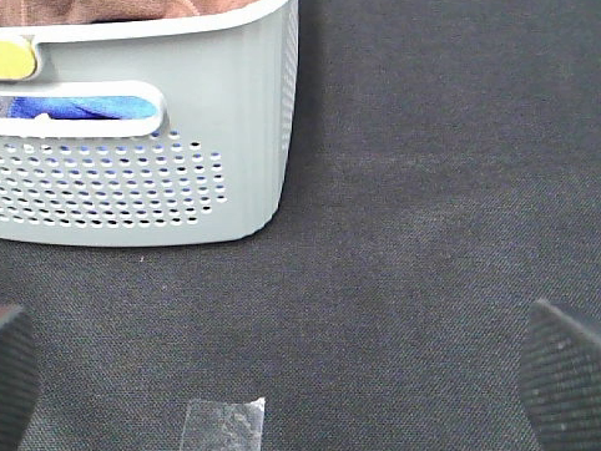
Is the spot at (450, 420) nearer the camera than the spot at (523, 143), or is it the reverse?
The spot at (450, 420)
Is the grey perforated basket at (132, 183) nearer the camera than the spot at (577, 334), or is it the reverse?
The spot at (577, 334)
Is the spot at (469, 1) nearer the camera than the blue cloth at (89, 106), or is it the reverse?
The blue cloth at (89, 106)
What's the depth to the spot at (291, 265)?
41.4 centimetres
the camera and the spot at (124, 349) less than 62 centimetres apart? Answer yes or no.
Yes
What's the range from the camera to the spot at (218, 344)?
38.0 centimetres
